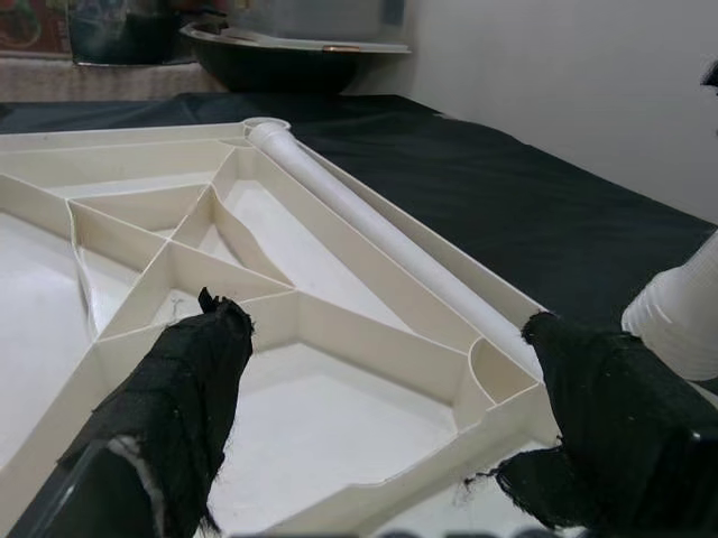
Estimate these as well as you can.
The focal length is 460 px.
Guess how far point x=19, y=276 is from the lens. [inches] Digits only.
10.9
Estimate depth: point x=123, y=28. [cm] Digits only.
89.8
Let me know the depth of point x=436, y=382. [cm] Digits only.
23.1
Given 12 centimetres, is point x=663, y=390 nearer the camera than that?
yes
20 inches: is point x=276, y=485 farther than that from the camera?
no
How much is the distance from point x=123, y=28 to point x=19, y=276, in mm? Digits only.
834
